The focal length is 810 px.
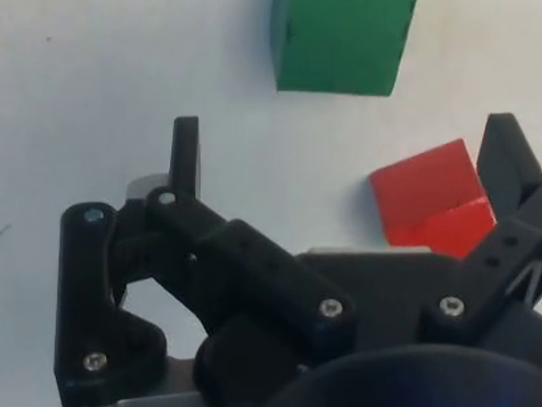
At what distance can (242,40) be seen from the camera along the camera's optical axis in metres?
0.376

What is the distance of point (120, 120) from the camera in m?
0.397

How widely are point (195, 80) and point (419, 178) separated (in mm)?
121

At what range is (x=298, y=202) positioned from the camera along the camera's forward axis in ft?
1.441

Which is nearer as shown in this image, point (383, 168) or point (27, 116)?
point (27, 116)

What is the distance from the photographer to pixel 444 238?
15.55 inches

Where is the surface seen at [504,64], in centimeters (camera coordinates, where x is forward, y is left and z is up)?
(39.5, -11.0, 6.5)

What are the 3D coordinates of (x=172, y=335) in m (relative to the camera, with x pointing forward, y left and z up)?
(0.499, 0.062, -0.083)

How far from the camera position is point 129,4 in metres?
0.360

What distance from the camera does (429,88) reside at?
40.0 cm

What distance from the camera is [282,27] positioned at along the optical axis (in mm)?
329

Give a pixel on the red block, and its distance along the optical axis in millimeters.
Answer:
(432, 196), 398 millimeters

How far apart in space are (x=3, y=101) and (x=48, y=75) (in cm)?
2.7

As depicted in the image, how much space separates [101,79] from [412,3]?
0.494ft

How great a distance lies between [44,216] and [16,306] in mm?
75

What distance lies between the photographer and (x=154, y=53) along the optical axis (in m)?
0.376

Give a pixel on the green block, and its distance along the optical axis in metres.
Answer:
[343,8], 0.313 metres

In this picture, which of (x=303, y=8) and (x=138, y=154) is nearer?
(x=303, y=8)

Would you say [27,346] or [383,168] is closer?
[383,168]
